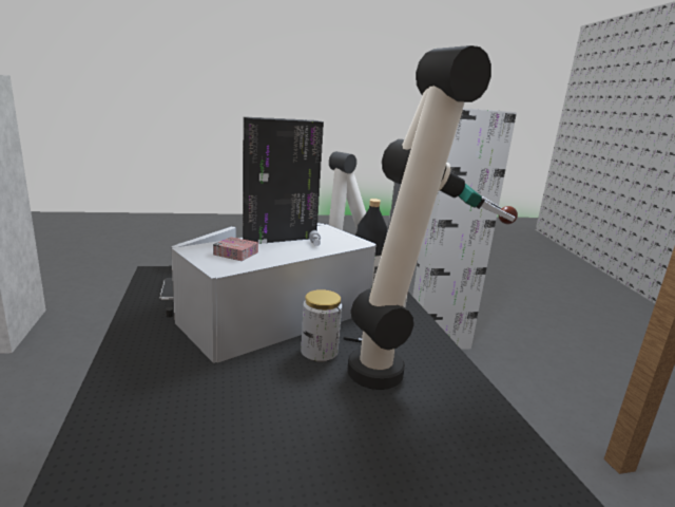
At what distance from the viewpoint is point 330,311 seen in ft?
3.325

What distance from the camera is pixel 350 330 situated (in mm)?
1209

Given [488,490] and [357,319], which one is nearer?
[488,490]

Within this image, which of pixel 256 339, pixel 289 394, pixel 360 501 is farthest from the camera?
pixel 256 339

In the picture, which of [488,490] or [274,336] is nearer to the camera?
[488,490]

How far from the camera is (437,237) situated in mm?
2646

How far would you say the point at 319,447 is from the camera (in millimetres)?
798

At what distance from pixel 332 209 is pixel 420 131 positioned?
1.984ft

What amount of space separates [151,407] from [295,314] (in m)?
0.393

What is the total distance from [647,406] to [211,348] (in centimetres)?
188.2

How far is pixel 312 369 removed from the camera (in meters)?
1.023

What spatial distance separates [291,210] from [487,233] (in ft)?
6.017

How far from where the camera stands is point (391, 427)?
86.0 centimetres

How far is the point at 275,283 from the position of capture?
1.061 meters

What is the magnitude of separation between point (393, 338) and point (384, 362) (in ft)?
0.227

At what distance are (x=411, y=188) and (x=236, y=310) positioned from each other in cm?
46.7

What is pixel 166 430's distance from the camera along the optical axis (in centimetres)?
80.9

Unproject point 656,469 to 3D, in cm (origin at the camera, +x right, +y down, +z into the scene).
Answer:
(146.7, 99.1, 207.9)

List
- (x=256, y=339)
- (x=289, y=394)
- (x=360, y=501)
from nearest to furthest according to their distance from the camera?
(x=360, y=501)
(x=289, y=394)
(x=256, y=339)

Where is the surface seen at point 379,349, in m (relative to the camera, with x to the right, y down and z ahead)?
(0.089, 0.203, 0.963)

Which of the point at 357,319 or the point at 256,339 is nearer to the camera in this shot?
the point at 357,319

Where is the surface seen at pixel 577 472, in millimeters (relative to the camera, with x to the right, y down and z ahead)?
(1074, 980, 2025)

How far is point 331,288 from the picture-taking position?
46.75 inches
